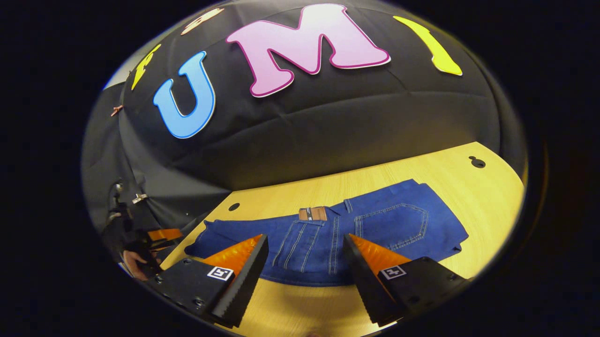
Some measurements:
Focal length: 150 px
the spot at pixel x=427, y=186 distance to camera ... 22.3 cm.
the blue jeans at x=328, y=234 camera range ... 24.3 cm.
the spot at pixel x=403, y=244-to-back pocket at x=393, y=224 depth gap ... 4.1 cm.
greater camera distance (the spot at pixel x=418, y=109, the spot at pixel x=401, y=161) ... The spot at pixel x=401, y=161.
